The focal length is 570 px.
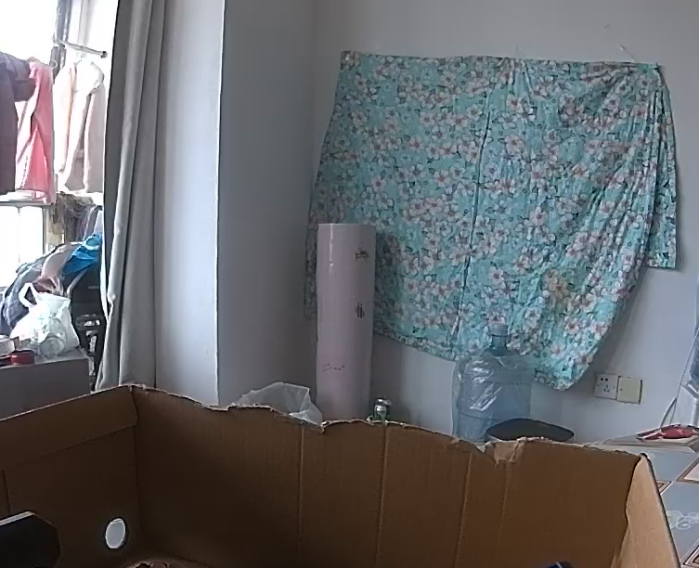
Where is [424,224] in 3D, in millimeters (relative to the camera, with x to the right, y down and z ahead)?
(326, -271, 2450)

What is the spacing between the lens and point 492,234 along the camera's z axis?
2333 mm

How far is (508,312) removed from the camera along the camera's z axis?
225.7 centimetres

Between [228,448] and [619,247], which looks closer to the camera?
[228,448]

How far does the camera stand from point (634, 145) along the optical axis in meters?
2.176

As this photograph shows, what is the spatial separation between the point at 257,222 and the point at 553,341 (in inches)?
49.97

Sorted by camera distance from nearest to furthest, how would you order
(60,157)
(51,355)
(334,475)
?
1. (334,475)
2. (51,355)
3. (60,157)

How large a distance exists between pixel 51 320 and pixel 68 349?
0.146 metres

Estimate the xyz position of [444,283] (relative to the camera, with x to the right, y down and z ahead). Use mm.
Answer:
(398, -12, 2376)

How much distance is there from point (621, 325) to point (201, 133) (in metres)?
1.785

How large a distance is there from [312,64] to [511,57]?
0.983 m

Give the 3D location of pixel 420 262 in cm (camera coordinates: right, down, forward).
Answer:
(30.6, -10.1, 242.7)

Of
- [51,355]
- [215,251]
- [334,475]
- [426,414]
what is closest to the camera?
[334,475]

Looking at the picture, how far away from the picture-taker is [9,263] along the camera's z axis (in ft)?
8.192

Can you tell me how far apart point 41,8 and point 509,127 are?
8.666 feet

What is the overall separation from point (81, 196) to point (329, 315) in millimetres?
1628

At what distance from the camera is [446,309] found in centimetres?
235.6

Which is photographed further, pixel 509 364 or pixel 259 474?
pixel 509 364

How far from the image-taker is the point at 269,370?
2.218 meters

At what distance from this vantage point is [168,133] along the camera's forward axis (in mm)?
2119

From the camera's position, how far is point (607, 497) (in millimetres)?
219

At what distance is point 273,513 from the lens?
27.9 cm

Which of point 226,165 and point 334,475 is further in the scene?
point 226,165
